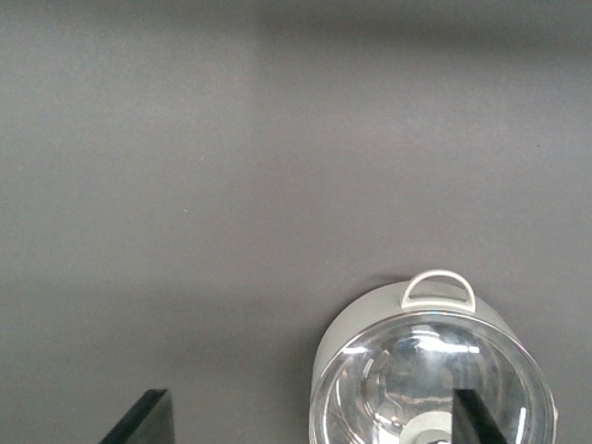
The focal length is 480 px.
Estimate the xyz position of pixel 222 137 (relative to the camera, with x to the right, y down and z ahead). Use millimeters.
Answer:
(-86, -100, 577)

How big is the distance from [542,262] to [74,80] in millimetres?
599

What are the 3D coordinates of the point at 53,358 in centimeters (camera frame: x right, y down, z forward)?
(-31.0, 17.6, 62.8)

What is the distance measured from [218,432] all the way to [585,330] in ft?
1.58

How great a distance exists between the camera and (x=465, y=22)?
0.53 m

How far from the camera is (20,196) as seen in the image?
0.61 meters

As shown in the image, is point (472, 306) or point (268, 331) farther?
point (268, 331)

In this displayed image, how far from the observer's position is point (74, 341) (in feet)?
2.04

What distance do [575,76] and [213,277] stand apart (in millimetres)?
488

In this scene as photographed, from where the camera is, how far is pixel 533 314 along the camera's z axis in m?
0.56

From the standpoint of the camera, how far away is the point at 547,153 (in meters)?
0.54

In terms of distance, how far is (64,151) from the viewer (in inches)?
23.57

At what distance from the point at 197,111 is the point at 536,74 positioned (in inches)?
15.59

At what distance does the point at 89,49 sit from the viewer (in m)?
0.58

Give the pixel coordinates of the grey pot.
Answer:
(430, 408)

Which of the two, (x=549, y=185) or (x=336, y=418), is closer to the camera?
(x=336, y=418)

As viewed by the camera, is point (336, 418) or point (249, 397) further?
point (249, 397)

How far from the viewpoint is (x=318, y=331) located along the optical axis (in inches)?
23.15
